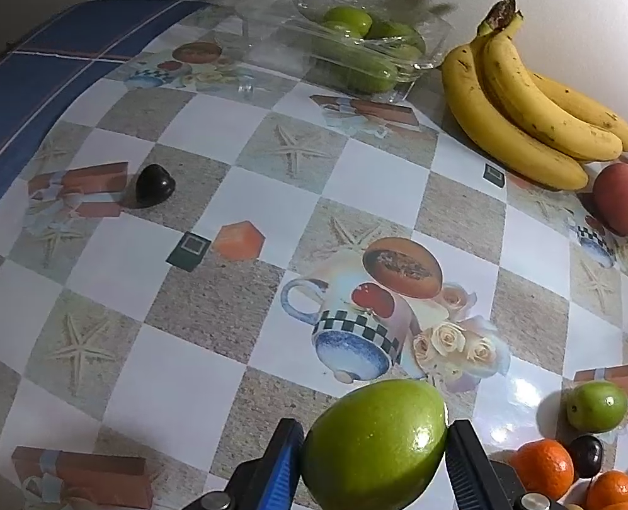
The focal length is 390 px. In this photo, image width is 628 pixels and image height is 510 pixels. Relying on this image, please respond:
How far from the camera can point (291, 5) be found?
36.0 centimetres

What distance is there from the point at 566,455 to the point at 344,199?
0.215 metres

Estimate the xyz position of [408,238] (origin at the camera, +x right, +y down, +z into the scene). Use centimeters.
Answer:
(6.3, -1.2, 25.4)

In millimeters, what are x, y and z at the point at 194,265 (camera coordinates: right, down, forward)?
(-72, 4, 228)

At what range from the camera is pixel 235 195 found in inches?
10.08

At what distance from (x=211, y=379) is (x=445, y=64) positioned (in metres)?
0.308

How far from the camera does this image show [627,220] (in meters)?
0.276

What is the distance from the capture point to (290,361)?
20.5 centimetres

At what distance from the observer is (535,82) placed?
292 mm

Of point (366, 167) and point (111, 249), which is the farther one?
point (366, 167)

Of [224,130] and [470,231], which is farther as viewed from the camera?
[224,130]

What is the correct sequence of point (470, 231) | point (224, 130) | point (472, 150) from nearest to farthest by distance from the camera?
point (470, 231)
point (224, 130)
point (472, 150)

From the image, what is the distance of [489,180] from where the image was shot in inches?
11.60

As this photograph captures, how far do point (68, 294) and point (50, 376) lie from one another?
0.052 metres

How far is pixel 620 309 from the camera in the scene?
0.252 metres

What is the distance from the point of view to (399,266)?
0.798 feet

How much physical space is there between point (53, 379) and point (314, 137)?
0.243 m
